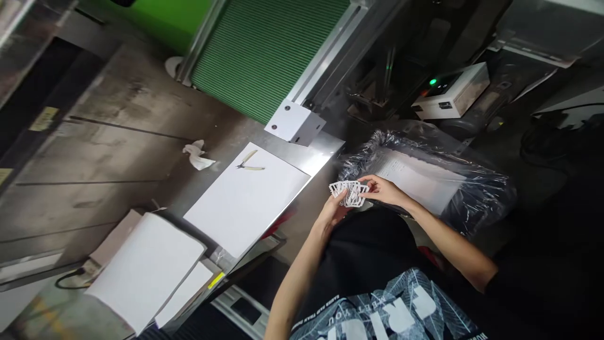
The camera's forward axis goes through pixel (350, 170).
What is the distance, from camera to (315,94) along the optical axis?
0.322 m

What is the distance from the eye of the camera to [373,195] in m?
0.386

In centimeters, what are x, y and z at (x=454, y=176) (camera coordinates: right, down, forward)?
(52.1, 4.2, 75.3)

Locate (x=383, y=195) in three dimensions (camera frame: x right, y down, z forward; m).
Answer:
(0.082, 0.085, 0.380)

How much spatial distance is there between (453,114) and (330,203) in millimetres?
751

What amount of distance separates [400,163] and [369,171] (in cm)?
16.7

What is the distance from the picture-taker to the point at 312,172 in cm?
54.7

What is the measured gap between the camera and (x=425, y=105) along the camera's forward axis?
749 millimetres

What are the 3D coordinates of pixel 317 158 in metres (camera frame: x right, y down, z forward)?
(-0.122, -0.052, 0.541)

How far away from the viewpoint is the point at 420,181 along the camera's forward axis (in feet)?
2.526

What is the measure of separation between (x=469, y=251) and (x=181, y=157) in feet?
3.481

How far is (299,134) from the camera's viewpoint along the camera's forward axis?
335 millimetres

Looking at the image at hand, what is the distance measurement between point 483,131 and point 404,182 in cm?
52.0

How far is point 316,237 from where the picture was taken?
0.367m

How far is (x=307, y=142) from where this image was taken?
1.262 feet

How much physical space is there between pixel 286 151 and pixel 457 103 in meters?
0.753

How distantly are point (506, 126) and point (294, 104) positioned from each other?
153.6cm

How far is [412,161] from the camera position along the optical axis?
0.774m
